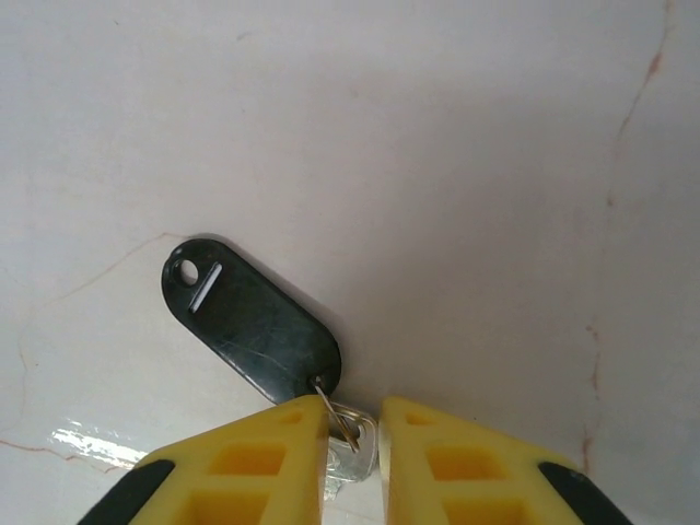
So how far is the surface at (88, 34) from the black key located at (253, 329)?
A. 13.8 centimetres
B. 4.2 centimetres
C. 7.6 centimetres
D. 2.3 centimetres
C. 7.6 centimetres
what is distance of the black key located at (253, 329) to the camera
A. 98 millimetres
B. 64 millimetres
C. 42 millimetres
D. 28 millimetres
A. 98 millimetres
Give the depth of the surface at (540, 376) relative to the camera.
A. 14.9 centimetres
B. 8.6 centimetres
B. 8.6 centimetres
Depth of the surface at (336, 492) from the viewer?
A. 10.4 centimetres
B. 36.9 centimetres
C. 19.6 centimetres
A. 10.4 centimetres
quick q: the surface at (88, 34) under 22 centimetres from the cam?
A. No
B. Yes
B. Yes
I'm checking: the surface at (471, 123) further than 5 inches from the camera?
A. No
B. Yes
A. No
